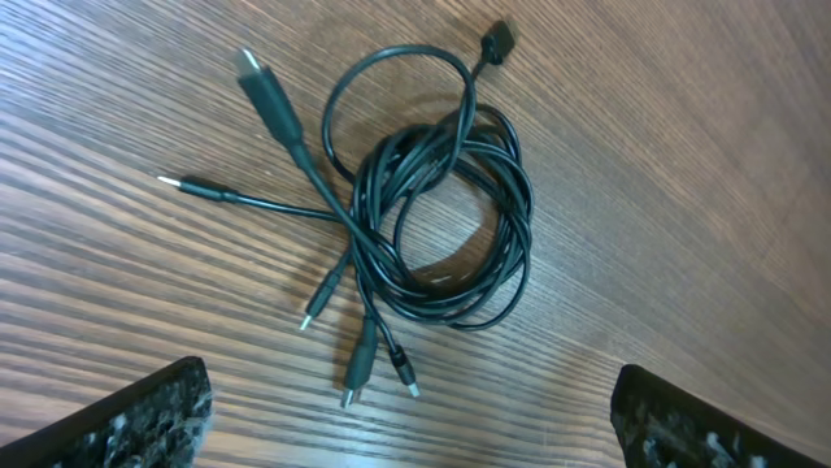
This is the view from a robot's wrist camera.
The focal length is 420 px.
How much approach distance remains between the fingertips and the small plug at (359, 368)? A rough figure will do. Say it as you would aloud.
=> Nine centimetres.
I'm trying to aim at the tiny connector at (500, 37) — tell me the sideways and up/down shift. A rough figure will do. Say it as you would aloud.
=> Right four centimetres, then up seven centimetres.
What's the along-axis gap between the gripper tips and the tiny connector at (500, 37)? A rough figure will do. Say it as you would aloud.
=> Fifteen centimetres.
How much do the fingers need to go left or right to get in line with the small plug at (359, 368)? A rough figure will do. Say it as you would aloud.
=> Left three centimetres.
